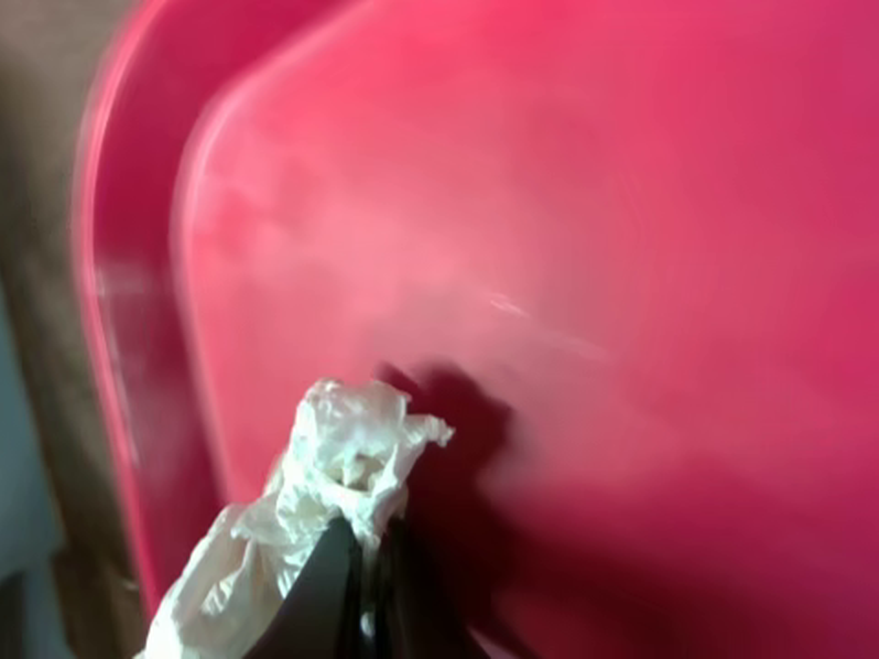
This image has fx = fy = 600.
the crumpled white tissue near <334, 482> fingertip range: 0.019 m
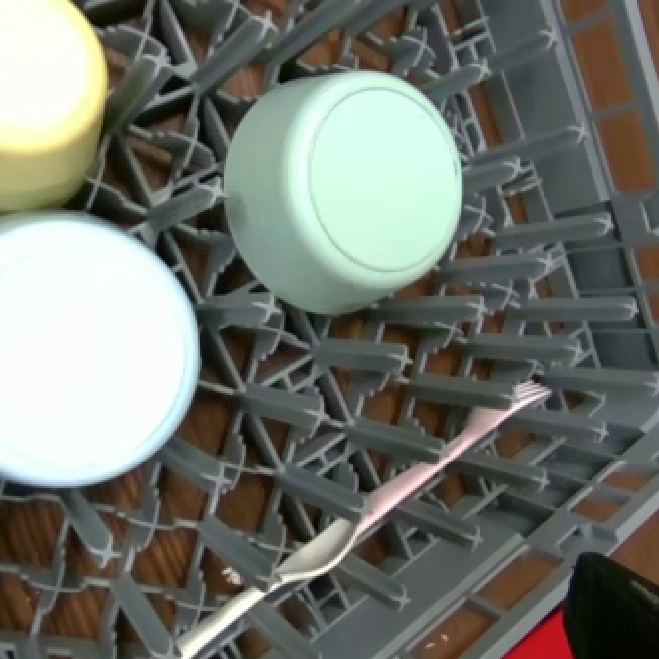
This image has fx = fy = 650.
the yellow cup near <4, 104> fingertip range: 0.189 m
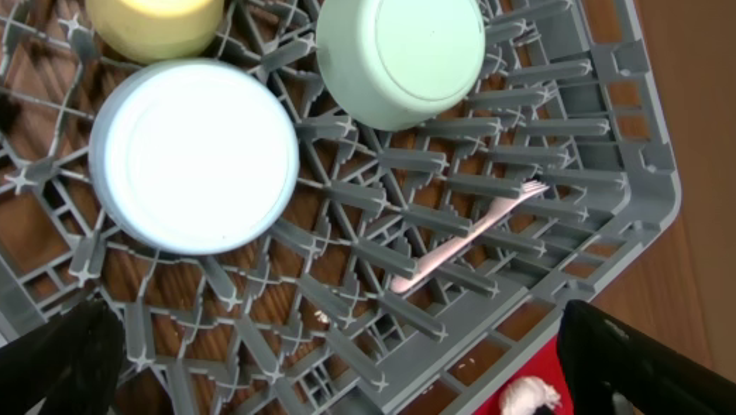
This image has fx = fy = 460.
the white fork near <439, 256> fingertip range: 0.295 m
